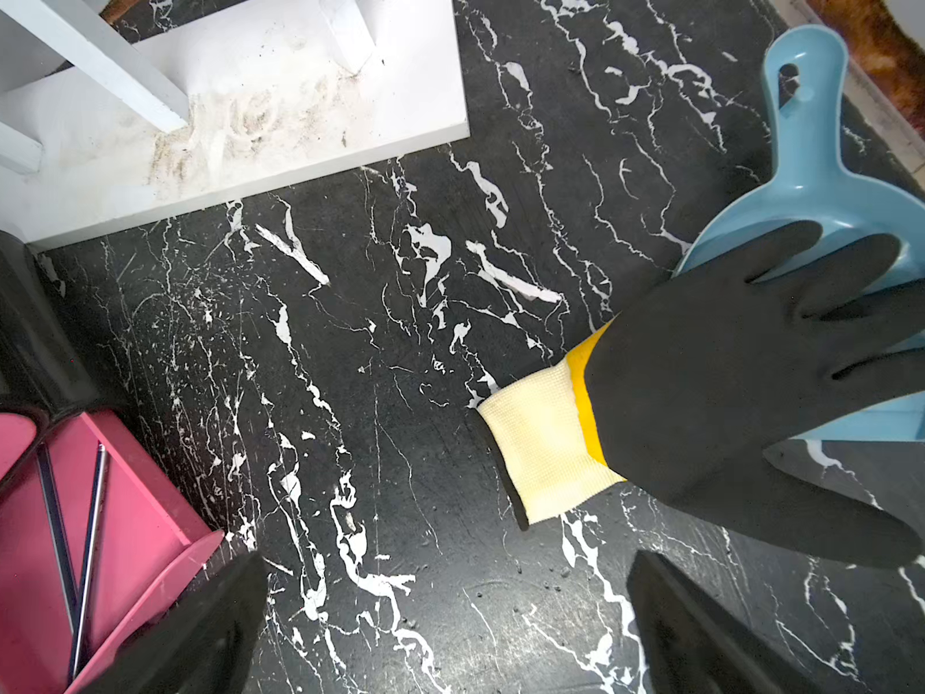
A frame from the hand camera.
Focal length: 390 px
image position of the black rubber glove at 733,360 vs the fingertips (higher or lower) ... higher
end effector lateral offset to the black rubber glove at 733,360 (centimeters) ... 15 right
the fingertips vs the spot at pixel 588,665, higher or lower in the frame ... higher
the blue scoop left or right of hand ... right
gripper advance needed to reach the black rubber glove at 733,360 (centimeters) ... 12
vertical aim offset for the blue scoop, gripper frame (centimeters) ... 6 up
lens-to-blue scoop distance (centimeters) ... 21
